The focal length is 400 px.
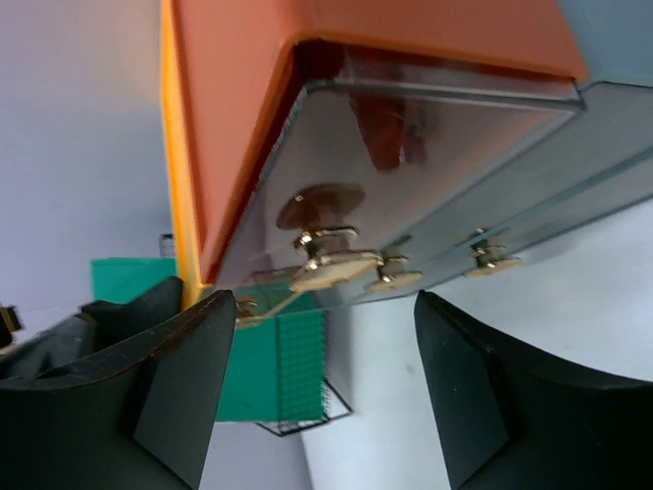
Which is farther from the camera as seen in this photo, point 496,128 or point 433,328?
point 433,328

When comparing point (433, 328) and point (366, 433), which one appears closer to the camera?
point (433, 328)

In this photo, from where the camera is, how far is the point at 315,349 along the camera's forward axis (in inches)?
22.25

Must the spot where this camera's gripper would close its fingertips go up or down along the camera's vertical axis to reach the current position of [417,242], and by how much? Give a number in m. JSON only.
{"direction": "up", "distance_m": 0.021}

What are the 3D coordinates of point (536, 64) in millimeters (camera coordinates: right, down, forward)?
(47, -40, 88)

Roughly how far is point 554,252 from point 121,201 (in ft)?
1.719

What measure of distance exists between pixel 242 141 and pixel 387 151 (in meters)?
0.038

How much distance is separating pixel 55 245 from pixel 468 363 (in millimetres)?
694

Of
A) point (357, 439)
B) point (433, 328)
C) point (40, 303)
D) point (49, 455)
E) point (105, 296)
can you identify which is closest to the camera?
point (49, 455)

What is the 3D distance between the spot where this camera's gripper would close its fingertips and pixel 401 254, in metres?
0.085

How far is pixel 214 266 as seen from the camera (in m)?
0.183

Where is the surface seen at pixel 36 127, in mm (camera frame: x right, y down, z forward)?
(-285, -116, 395)

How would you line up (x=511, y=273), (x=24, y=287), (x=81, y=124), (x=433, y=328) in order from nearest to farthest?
1. (x=433, y=328)
2. (x=511, y=273)
3. (x=81, y=124)
4. (x=24, y=287)

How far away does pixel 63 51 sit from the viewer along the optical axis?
0.324 meters

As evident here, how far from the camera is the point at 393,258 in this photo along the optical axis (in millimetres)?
224

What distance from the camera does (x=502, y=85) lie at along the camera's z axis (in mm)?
88

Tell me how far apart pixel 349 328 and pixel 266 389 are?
143 mm

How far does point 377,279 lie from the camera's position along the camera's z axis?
0.820ft

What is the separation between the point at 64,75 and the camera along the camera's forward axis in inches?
13.66

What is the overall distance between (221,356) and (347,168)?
0.074m

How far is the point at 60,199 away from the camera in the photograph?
0.516 metres

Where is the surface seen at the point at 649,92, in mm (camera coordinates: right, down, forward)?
(87, -40, 106)

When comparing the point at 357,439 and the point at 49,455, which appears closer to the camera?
the point at 49,455

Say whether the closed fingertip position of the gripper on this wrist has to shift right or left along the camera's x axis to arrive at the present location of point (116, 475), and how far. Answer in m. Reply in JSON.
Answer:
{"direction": "left", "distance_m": 0.037}

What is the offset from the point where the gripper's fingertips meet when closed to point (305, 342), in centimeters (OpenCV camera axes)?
(-2.4, 11.6, 40.8)

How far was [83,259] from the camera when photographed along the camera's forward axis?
2.249ft

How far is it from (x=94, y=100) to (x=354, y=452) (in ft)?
1.878
